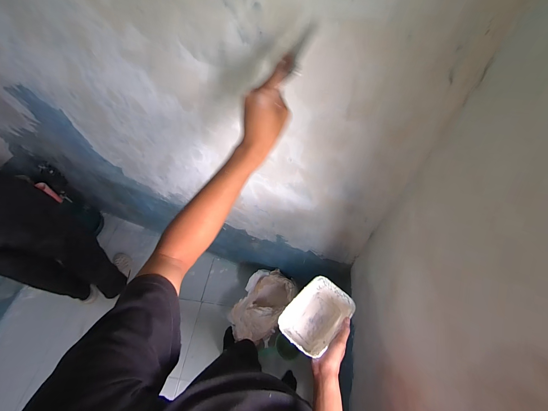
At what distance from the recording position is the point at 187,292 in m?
1.567

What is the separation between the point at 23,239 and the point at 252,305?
1042mm

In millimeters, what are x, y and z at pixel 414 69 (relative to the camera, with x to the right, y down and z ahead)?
(231, -222, 405)

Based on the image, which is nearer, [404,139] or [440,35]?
[440,35]

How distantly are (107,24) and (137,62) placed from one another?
85mm

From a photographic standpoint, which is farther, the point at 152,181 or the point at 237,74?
the point at 152,181

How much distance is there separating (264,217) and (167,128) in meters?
0.485

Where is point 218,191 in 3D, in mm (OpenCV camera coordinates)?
(-94, -24, 415)

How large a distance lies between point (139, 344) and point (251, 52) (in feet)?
1.662

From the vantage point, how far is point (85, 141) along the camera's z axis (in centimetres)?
105.1

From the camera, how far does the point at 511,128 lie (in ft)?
1.043

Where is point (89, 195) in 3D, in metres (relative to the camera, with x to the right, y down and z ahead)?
(-1.253, -0.067, 1.686)

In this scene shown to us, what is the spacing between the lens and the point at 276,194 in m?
0.846

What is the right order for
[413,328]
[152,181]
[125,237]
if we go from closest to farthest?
1. [413,328]
2. [152,181]
3. [125,237]

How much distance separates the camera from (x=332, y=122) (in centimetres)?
53.4

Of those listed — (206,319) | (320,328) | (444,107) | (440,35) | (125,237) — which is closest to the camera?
(440,35)

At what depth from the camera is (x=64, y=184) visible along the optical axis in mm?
1523

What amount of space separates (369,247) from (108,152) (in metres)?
1.125

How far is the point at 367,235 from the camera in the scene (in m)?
0.829

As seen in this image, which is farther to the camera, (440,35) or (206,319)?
(206,319)

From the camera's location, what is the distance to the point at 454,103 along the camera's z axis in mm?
423

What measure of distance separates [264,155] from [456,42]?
0.322 meters

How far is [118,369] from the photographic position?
254mm
